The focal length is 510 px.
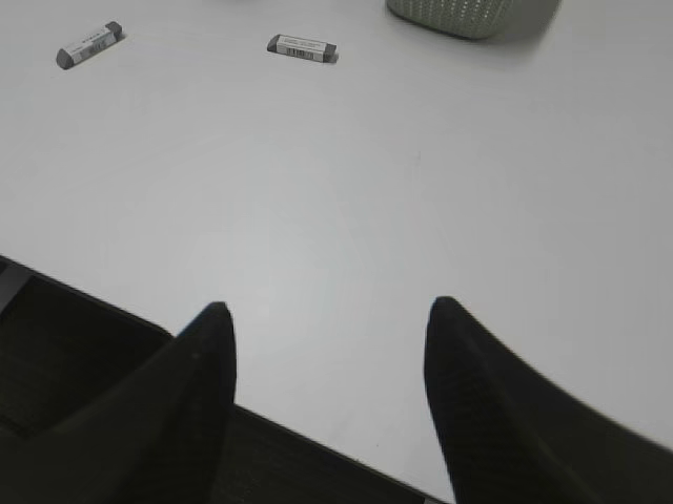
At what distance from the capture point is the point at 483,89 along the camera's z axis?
467 millimetres

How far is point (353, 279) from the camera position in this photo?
0.366 meters

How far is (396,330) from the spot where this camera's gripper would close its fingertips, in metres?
0.234

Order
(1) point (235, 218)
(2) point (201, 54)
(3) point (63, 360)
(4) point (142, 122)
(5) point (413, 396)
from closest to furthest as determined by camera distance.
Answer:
(5) point (413, 396) → (1) point (235, 218) → (4) point (142, 122) → (2) point (201, 54) → (3) point (63, 360)

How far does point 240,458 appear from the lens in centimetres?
101.2

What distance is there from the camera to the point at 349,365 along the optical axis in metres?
0.335

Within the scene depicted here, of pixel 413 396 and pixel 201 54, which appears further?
pixel 201 54

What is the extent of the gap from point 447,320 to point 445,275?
10.64 inches

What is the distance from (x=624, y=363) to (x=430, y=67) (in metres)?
0.296

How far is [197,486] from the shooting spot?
9.1cm

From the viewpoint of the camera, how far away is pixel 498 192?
16.07 inches

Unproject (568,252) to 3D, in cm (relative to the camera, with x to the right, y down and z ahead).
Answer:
(16.9, 1.5, 38.2)

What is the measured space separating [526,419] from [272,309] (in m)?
0.291

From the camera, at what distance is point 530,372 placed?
8.7 centimetres

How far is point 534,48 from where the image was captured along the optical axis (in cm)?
49.8

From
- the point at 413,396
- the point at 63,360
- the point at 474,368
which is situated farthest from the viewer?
the point at 63,360

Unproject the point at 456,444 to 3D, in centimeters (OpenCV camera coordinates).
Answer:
(2.3, 4.1, 10.0)

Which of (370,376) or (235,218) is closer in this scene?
(370,376)

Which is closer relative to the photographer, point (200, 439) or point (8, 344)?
point (200, 439)

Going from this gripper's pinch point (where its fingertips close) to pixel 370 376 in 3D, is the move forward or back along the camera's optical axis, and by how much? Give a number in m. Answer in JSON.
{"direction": "forward", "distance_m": 0.211}

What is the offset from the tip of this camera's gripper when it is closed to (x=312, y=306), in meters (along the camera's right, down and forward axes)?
(-0.017, 0.026, 0.235)

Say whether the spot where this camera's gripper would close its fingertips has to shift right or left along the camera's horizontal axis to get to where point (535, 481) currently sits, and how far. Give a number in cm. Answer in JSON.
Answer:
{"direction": "right", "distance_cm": 2.5}

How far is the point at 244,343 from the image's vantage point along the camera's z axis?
1.120 ft

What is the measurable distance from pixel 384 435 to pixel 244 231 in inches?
6.81

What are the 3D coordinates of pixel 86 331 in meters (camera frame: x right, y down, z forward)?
(-0.532, 0.209, 1.099)

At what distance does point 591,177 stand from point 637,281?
0.093 m

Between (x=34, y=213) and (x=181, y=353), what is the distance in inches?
14.18
